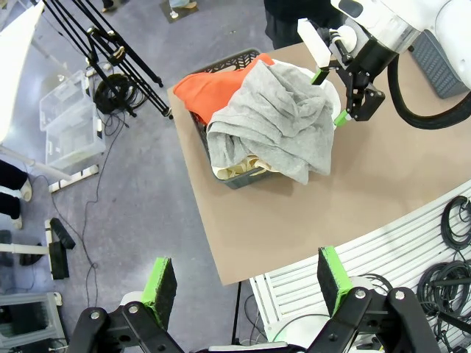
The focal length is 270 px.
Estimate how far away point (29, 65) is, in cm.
232.4
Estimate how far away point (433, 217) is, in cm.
69.4
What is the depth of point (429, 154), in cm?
61.5
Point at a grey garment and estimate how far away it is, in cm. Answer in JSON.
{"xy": [277, 121], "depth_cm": 47.5}
